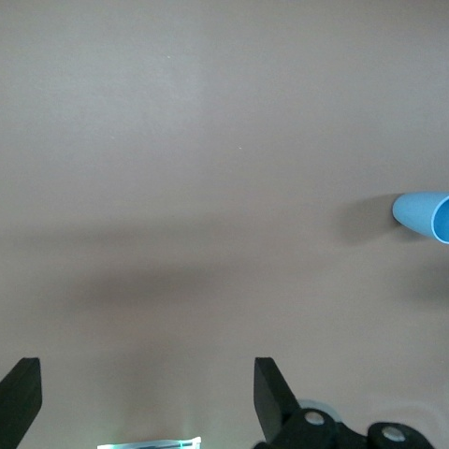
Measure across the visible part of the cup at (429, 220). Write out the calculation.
Real span ≈ 7.2 cm
Endpoints: (429, 192), (429, 237)
Apparent span = 237 - 192 = 45 px
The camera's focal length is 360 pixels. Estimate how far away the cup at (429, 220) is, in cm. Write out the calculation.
Distance from the camera = focal length × real span / apparent span = 360 × 7.2 / 45 = 57.6 cm
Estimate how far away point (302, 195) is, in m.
0.60
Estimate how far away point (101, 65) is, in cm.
52.2
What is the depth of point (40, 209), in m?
0.56
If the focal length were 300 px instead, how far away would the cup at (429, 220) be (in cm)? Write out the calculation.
Distance from the camera = focal length × real span / apparent span = 300 × 7.2 / 45 = 48.0 cm
